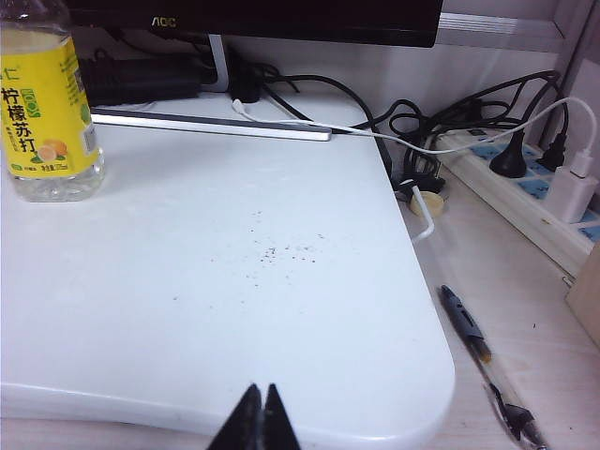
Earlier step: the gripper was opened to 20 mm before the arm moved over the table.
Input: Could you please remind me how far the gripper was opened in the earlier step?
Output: The gripper was opened to 20 mm.
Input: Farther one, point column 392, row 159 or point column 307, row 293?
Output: Point column 392, row 159.
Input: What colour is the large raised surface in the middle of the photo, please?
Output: Mostly white
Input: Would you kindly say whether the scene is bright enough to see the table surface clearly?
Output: Yes, the scene is lit well enough to see the table surface clearly, though the image is a little soft and grainy.
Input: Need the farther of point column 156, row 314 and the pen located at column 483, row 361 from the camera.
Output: The pen located at column 483, row 361.
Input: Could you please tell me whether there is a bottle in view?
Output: Yes, there is a bottle at the left of the photo.
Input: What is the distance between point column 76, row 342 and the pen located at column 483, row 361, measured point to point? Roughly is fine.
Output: 239 millimetres.
